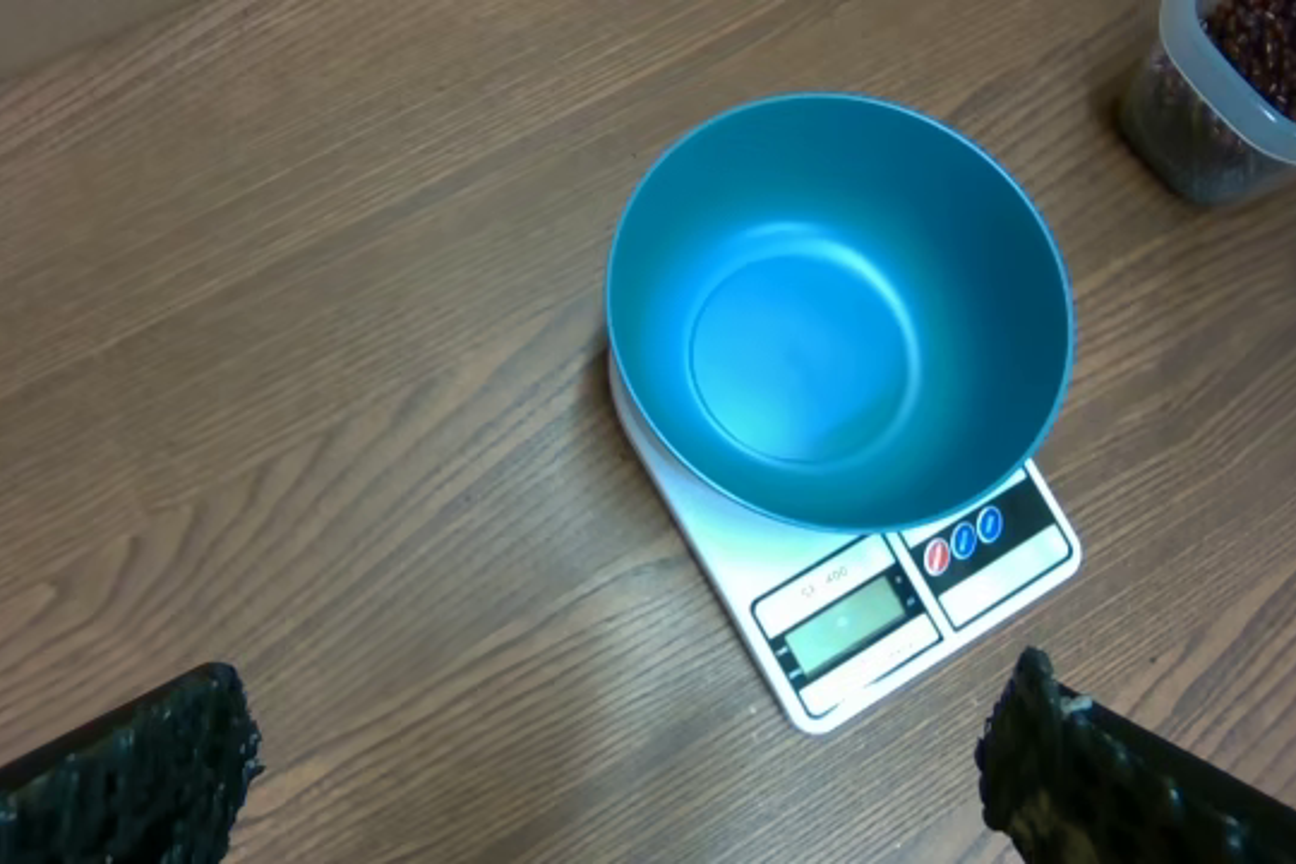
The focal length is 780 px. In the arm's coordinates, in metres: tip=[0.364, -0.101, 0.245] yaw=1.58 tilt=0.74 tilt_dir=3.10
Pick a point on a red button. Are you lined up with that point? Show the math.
Red button: at (937, 553)
Going straight down, the gripper lands at: (605, 675)
Error right in the picture ≈ 0.143 m
Error up in the picture ≈ 0.051 m
Picture right, in the arm's axes = (cos(yaw), sin(yaw)) = (cos(1.58), sin(1.58)) = (-0.009, 1.000)
Picture up, in the arm's axes = (-sin(yaw), cos(yaw)) = (-1.000, -0.009)
Move = error right × picture right + error up × picture up = 0.143 × (-0.009, 1.000) + 0.051 × (-1.000, -0.009) = (-0.052, 0.143) m
Target = tip + move = (0.364, -0.101) + (-0.052, 0.143) = (0.312, 0.042) m
Length of the move = √((-0.052)² + 0.143²) = 0.152 m
Lined up (within 0.02 m)? 0.152 ≥ 0.02, so no
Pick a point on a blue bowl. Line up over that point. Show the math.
Blue bowl: at (841, 303)
Going straight down, the gripper lands at: (605, 675)
Error right in the picture ≈ 0.100 m
Error up in the picture ≈ 0.156 m
Picture right, in the arm's axes = (cos(yaw), sin(yaw)) = (cos(1.58), sin(1.58)) = (-0.009, 1.000)
Picture up, in the arm's axes = (-sin(yaw), cos(yaw)) = (-1.000, -0.009)
Move = error right × picture right + error up × picture up = 0.100 × (-0.009, 1.000) + 0.156 × (-1.000, -0.009) = (-0.157, 0.099) m
Target = tip + move = (0.364, -0.101) + (-0.157, 0.099) = (0.207, -0.002) m
Length of the move = √((-0.157)² + 0.099²) = 0.186 m
Lined up already (within 0.02 m)? 0.186 ≥ 0.02, so no
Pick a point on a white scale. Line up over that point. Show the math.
White scale: at (853, 608)
Going straight down, the gripper lands at: (605, 675)
Error right in the picture ≈ 0.104 m
Error up in the picture ≈ 0.027 m
Picture right, in the arm's axes = (cos(yaw), sin(yaw)) = (cos(1.58), sin(1.58)) = (-0.009, 1.000)
Picture up, in the arm's axes = (-sin(yaw), cos(yaw)) = (-1.000, -0.009)
Move = error right × picture right + error up × picture up = 0.104 × (-0.009, 1.000) + 0.027 × (-1.000, -0.009) = (-0.028, 0.104) m
Target = tip + move = (0.364, -0.101) + (-0.028, 0.104) = (0.336, 0.003) m
Length of the move = √((-0.028)² + 0.104²) = 0.108 m
Lined up already (within 0.02 m)? 0.108 ≥ 0.02, so no
